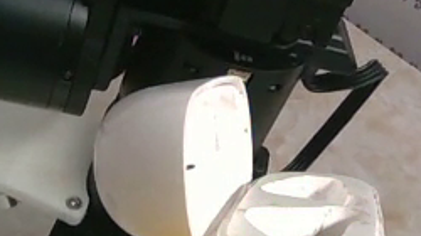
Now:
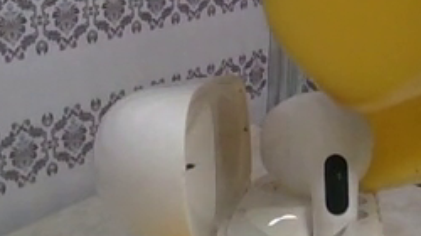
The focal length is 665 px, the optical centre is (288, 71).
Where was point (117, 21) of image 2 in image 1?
out of view
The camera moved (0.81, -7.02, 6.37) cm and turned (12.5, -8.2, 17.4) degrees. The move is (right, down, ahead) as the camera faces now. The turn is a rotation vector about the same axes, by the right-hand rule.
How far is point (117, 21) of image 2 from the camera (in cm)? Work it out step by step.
In image 1: out of view, so can't triangulate
Estimated depth ≈ 72.6 cm
